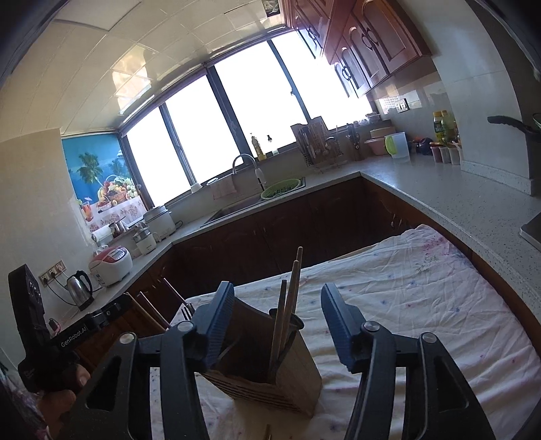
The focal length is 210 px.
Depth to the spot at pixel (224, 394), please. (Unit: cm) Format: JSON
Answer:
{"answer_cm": 27.2}
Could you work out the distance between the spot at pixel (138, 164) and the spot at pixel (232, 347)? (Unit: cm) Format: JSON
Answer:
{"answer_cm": 262.2}
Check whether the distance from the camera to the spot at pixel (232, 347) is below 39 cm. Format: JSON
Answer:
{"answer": true}
